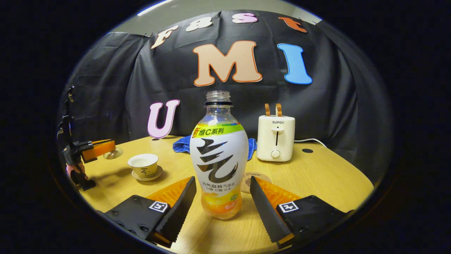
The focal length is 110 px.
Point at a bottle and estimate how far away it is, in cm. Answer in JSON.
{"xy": [218, 141], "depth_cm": 10.2}
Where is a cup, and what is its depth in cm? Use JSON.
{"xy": [141, 162], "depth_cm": 26.0}
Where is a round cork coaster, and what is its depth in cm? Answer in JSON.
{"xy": [245, 188], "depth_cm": 23.7}
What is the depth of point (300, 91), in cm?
55.5
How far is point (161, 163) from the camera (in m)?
0.357
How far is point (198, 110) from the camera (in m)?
0.711
